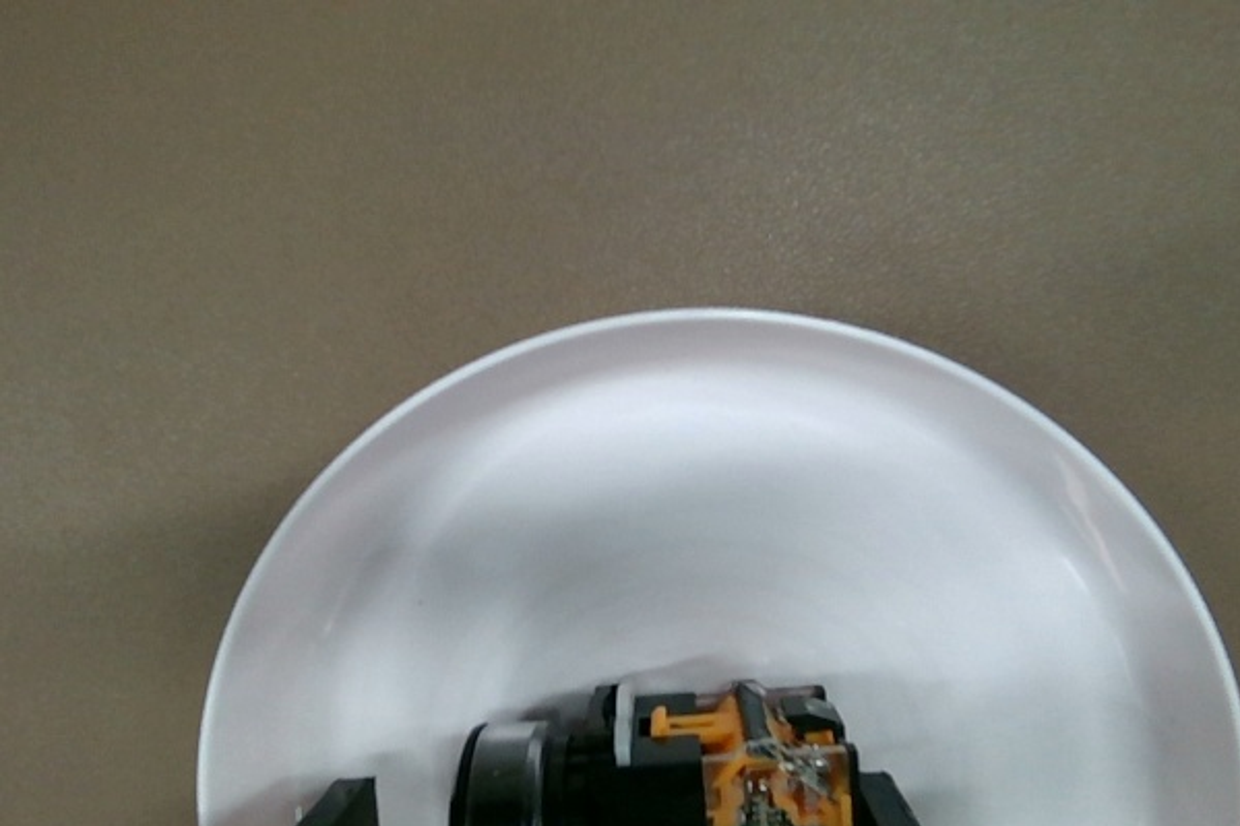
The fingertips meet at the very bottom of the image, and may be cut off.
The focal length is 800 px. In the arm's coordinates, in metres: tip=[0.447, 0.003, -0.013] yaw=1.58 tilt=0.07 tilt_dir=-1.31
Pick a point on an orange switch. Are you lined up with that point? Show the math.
Orange switch: at (683, 816)
Going straight down, the gripper lands at: (613, 789)
Error right in the picture ≈ 0.015 m
Error up in the picture ≈ 0.013 m, after correcting for the viewing angle (in raw pixels, the point is below the landing spot)
Picture right, in the arm's axes = (cos(yaw), sin(yaw)) = (cos(1.58), sin(1.58)) = (-0.009, 1.000)
Picture up, in the arm's axes = (-sin(yaw), cos(yaw)) = (-1.000, -0.009)
Move = error right * picture right + error up * picture up = 0.015 * (-0.009, 1.000) + 0.013 * (-1.000, -0.009) = (-0.013, 0.015) m
New position = tip + move = (0.447, 0.003) + (-0.013, 0.015) = (0.434, 0.018) m
Distance to move = sqrt((-0.013)^2 + 0.015^2) = 0.01985 m
Lined up (within 0.02 m)? 0.01985 < 0.02, so yes
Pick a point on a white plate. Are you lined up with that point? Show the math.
White plate: at (724, 457)
Going straight down, the gripper lands at: (613, 789)
Error right in the picture ≈ 0.023 m
Error up in the picture ≈ 0.070 m
Picture right, in the arm's axes = (cos(yaw), sin(yaw)) = (cos(1.58), sin(1.58)) = (-0.009, 1.000)
Picture up, in the arm's axes = (-sin(yaw), cos(yaw)) = (-1.000, -0.009)
Move = error right * picture right + error up * picture up = 0.023 * (-0.009, 1.000) + 0.070 * (-1.000, -0.009) = (-0.070, 0.022) m
New position = tip + move = (0.447, 0.003) + (-0.070, 0.022) = (0.377, 0.025) m
Distance to move = sqrt((-0.070)^2 + 0.022^2) = 0.073 m
Lined up (within 0.02 m)? 0.073 >= 0.02, so no
